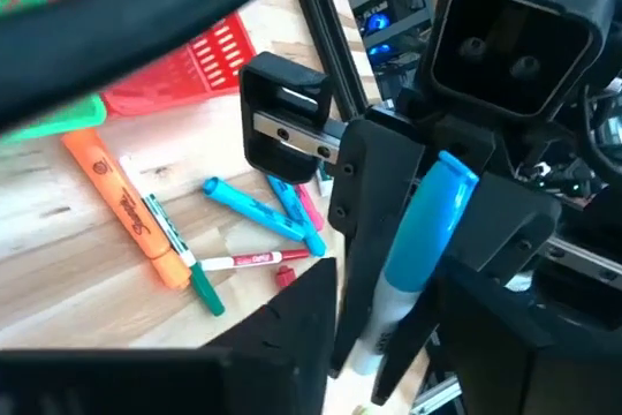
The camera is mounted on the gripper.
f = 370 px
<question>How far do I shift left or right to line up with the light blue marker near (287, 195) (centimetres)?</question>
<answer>Maybe 8.1 centimetres to the left.</answer>
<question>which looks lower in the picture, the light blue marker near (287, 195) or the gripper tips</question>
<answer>The gripper tips are lower in the picture.</answer>
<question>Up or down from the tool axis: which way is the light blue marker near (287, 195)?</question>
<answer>Move the gripper down.</answer>
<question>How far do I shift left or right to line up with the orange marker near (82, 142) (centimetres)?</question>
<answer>Maybe 17.9 centimetres to the left.</answer>
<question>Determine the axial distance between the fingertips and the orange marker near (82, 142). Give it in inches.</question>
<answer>5.2 inches.</answer>
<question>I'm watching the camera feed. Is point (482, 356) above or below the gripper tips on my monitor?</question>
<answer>Point (482, 356) appears below the gripper tips in the shot.</answer>
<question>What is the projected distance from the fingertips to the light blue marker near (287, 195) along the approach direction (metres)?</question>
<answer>0.273 metres more.</answer>
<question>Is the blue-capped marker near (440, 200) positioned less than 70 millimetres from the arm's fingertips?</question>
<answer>yep</answer>
